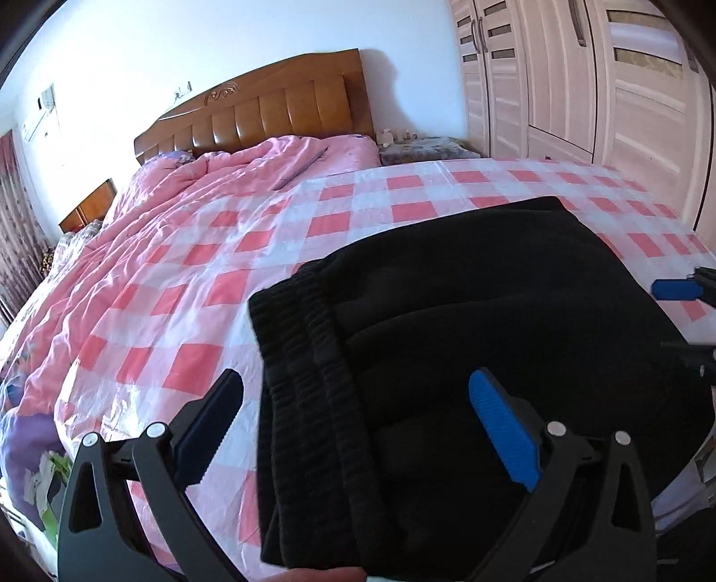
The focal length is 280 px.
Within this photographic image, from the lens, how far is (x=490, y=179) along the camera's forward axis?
0.39 metres

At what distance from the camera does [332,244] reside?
12.63 inches

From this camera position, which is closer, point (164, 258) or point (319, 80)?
point (164, 258)

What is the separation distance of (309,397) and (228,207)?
504 millimetres

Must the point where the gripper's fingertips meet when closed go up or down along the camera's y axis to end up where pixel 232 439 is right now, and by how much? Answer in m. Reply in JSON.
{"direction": "down", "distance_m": 0.071}

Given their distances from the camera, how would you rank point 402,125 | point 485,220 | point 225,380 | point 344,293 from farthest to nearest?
1. point 402,125
2. point 485,220
3. point 344,293
4. point 225,380

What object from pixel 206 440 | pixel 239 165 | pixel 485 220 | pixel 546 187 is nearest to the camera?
pixel 206 440

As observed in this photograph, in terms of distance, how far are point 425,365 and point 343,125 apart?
62.22 inches

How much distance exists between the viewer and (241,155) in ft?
3.83

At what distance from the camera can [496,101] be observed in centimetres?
95.3

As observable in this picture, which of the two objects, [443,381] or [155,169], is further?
[155,169]

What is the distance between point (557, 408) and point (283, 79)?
179.1 centimetres

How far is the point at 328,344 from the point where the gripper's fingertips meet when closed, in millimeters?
18

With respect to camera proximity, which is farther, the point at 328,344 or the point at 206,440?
the point at 328,344

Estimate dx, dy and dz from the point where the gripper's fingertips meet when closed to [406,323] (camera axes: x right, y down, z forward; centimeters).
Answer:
(2.5, -2.0, 0.6)

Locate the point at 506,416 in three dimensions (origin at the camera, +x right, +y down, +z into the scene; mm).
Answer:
(50, 40, 76)

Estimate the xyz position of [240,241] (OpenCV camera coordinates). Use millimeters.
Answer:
(-178, -82, 392)

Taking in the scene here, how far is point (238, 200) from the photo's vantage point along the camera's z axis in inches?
20.42

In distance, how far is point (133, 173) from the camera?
1512 millimetres

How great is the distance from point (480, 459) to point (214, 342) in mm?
242

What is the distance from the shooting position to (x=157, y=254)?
0.40m

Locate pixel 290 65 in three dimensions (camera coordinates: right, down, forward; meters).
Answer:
(-0.384, -1.337, 1.156)

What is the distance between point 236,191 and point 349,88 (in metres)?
1.04

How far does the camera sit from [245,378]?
0.21 meters

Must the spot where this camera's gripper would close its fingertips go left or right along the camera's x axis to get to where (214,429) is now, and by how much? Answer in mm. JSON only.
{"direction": "left", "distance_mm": 49}

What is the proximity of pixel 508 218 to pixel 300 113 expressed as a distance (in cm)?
154.2

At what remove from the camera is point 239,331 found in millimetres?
245
